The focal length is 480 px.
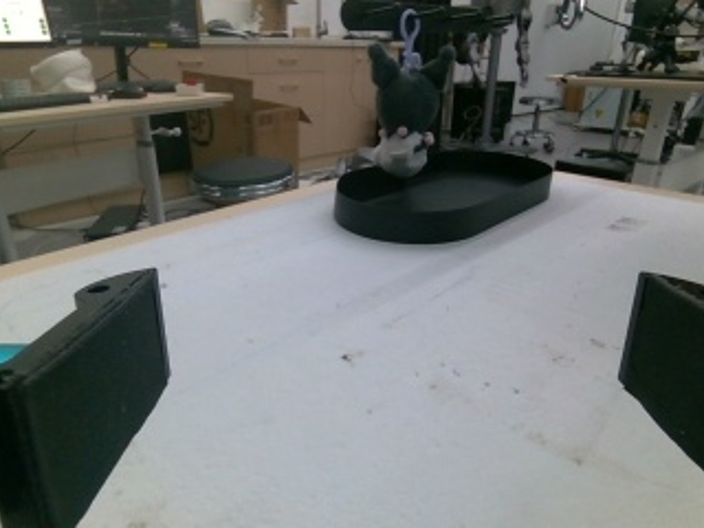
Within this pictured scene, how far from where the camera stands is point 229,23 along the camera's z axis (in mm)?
2739

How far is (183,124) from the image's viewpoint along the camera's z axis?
247.5cm

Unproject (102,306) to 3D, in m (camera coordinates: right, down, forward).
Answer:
(-0.039, 0.007, 0.073)

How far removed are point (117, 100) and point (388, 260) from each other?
1473mm

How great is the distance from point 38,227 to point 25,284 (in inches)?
92.12

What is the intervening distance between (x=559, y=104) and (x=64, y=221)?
13.891 feet

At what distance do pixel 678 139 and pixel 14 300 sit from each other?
3.219m

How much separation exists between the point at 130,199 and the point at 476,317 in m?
2.511

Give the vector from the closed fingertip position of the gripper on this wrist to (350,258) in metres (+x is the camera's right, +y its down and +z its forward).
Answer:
(-0.009, -0.012, 0.268)

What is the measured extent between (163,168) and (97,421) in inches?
106.50

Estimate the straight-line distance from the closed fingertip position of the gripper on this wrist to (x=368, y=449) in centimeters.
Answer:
11.3

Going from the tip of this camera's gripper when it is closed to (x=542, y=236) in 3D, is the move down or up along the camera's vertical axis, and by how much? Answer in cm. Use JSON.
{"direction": "up", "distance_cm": 3.2}

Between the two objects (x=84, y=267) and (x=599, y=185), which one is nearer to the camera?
(x=84, y=267)

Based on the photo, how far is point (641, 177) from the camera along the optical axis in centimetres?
193.9

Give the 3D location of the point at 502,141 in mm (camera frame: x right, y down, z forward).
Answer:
(1183, -960, 3758)

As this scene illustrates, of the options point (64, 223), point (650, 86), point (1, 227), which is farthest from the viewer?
point (64, 223)

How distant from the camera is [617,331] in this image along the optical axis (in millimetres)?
289

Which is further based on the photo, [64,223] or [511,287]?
[64,223]

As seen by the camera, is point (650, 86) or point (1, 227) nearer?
point (1, 227)

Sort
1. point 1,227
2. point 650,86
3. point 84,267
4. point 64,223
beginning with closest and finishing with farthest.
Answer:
point 84,267 → point 1,227 → point 650,86 → point 64,223

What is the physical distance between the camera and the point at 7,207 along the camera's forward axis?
62.06 inches

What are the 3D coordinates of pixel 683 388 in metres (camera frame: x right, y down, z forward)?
(0.055, 0.021, 0.079)

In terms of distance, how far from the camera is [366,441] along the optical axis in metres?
0.206

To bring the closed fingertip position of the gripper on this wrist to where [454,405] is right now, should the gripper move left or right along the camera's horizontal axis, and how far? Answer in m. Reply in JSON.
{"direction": "right", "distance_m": 0.040}

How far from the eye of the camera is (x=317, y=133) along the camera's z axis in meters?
3.198

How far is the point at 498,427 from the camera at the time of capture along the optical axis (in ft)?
0.703

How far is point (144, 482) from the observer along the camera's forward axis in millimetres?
184
